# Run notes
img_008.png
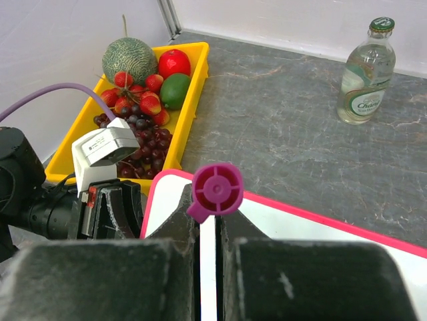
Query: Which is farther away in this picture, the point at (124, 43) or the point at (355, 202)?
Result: the point at (124, 43)
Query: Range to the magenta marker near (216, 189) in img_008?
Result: Estimated at 8.9 centimeters.
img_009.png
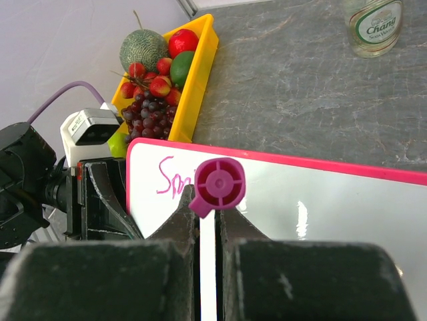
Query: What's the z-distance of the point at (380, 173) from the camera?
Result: Depth: 13.5 centimeters.
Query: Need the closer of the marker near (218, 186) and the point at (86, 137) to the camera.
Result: The marker near (218, 186) is nearer.
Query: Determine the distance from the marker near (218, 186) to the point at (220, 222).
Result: Straight line: 1.9 centimeters.
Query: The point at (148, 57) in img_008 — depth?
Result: Somewhere near 56.2 centimeters.
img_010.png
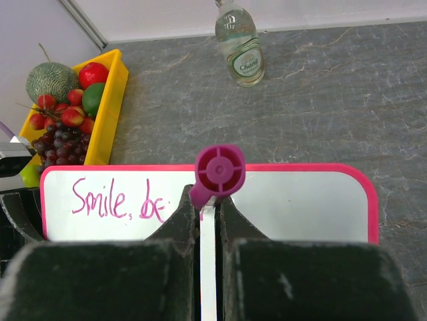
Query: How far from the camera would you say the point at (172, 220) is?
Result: It's 10.2 centimeters away.
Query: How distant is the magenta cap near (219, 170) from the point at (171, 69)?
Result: Somewhere around 59.1 centimeters.
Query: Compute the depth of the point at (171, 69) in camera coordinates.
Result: Depth: 61.1 centimeters.
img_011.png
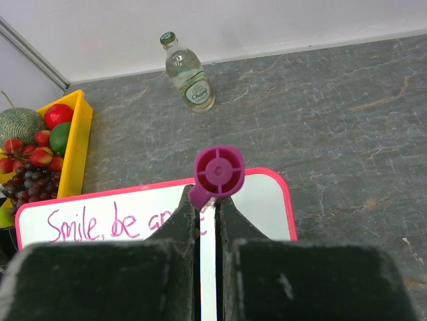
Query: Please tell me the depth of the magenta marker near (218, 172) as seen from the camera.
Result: I'd say 6.8 centimeters.
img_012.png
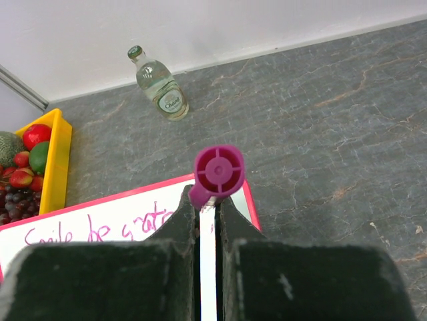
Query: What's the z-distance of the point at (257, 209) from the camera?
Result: Approximately 39.9 centimeters.
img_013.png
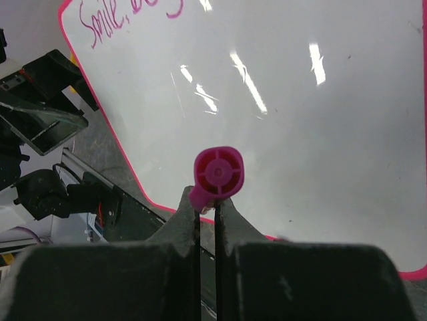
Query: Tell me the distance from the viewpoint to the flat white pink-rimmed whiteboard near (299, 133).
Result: The camera is 17.2 centimeters from the flat white pink-rimmed whiteboard near (299, 133).
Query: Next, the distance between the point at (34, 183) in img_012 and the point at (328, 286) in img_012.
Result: It comes to 68.8 centimeters.
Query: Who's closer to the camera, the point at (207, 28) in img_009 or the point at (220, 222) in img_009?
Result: The point at (220, 222) in img_009, by the look of it.
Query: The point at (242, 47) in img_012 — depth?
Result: I'd say 59.9 centimeters.
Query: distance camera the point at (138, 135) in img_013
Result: 32.1 centimeters or so.
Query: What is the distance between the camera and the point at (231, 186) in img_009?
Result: 9.5 centimeters from the camera.
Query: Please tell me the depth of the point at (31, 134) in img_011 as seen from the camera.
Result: Looks like 62.0 centimeters.
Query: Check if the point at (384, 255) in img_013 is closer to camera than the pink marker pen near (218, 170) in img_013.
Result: yes
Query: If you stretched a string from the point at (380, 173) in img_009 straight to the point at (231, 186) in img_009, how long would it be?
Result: The distance is about 9.0 centimeters.
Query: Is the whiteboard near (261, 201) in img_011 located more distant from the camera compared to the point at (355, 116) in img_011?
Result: no
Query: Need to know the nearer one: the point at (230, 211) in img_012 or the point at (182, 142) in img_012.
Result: The nearer one is the point at (230, 211) in img_012.
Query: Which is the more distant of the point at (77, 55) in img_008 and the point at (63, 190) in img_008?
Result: I think the point at (77, 55) in img_008.
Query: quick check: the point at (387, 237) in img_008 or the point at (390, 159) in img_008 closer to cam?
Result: The point at (387, 237) in img_008 is nearer the lens.
